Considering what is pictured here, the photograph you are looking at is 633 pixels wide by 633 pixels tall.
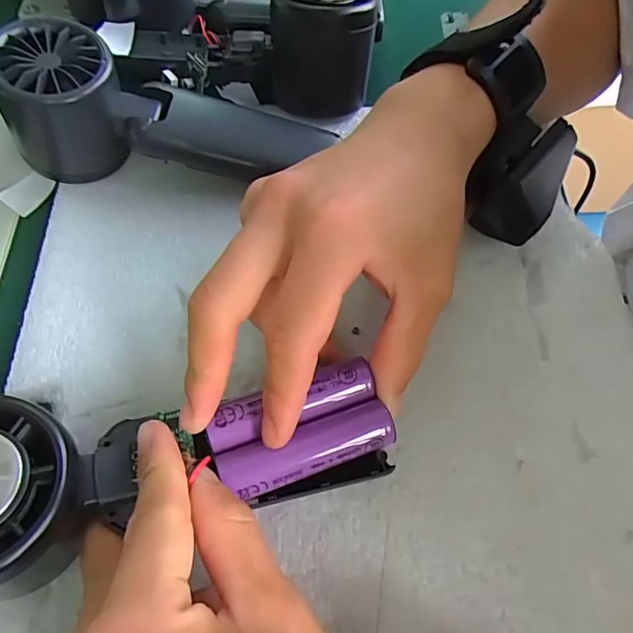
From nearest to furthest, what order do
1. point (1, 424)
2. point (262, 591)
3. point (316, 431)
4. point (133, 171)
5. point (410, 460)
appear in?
point (262, 591) < point (1, 424) < point (316, 431) < point (410, 460) < point (133, 171)

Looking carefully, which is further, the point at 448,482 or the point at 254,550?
the point at 448,482

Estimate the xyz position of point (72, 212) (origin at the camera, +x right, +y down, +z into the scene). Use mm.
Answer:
(-124, -53, 252)

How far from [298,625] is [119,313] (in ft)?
0.51

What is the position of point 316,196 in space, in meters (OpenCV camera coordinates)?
(0.000, -0.037, 0.156)

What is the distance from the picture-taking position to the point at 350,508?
0.640 ft

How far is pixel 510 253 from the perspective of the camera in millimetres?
249

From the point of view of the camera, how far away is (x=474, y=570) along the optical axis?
0.608 ft

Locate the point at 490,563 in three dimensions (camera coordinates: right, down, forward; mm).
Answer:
(66, 93, 187)

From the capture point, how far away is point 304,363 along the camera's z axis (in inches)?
6.29

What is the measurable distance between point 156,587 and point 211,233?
0.566 feet

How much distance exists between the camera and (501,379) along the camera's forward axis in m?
0.22

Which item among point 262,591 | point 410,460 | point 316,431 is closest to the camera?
point 262,591

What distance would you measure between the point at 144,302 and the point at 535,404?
182mm

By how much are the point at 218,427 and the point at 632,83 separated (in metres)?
0.28

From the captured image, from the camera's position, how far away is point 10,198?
0.866ft

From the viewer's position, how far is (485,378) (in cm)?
22.1

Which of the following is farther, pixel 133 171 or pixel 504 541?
pixel 133 171

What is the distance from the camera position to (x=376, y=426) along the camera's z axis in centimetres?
18.5

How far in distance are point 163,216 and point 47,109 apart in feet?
0.22

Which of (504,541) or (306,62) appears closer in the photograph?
(504,541)

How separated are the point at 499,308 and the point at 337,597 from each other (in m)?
0.14

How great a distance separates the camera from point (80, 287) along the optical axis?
0.23 m
